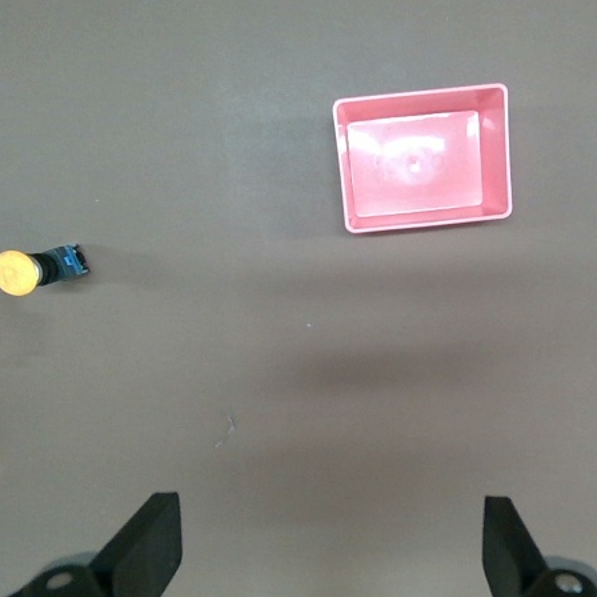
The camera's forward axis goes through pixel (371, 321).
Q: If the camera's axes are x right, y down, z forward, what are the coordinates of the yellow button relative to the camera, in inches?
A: (-11.8, -1.6, 17.0)
